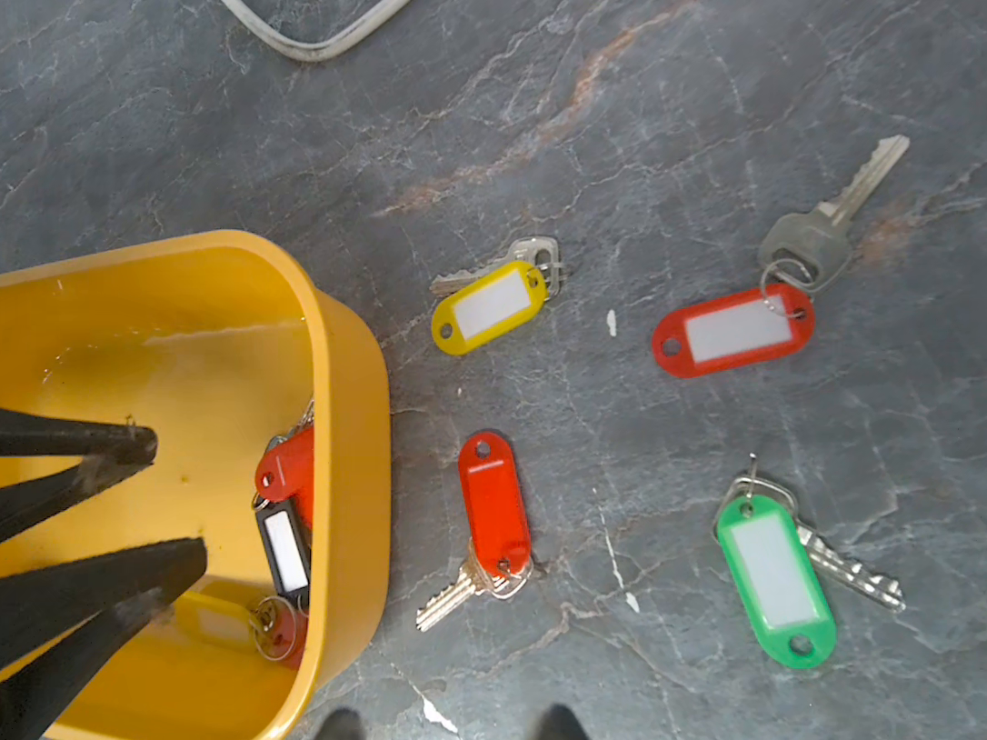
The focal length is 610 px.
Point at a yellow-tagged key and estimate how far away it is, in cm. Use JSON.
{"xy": [500, 302], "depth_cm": 23.3}
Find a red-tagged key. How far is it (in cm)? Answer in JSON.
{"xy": [749, 328], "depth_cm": 19.9}
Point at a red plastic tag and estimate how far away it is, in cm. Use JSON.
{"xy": [488, 457], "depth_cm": 23.0}
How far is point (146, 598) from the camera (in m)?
0.177
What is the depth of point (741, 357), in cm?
19.9
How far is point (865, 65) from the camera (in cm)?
19.6
